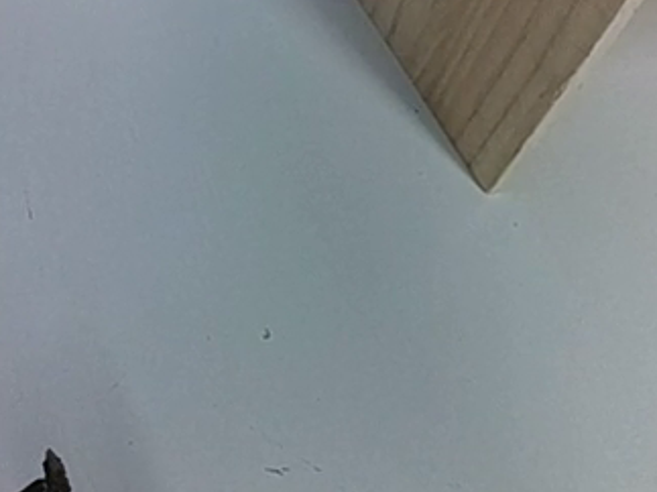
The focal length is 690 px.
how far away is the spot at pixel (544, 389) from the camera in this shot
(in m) Maybe 0.331 m.
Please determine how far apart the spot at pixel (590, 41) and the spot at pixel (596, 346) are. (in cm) About 16.3 cm.
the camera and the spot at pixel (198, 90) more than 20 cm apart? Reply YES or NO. YES.
